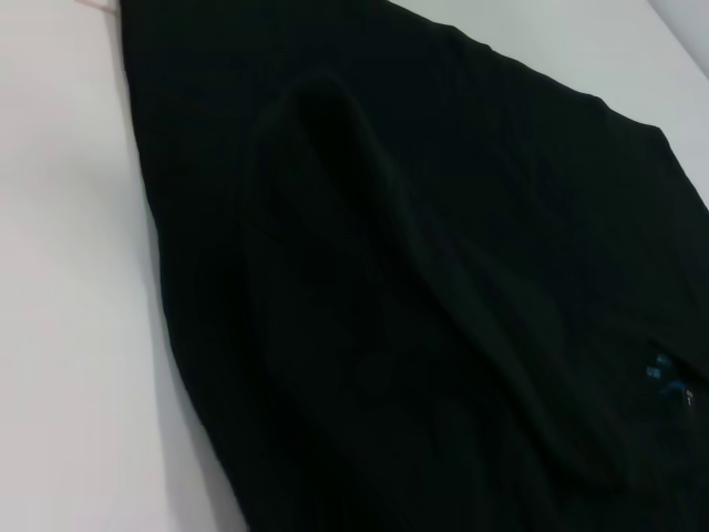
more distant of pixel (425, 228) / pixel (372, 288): Pixel (425, 228).
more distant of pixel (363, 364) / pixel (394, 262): Pixel (394, 262).
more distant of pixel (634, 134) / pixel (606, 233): Pixel (634, 134).
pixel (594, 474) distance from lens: 28.5 cm.
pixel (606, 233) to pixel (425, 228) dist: 18.6 cm.
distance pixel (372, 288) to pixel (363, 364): 3.5 cm.
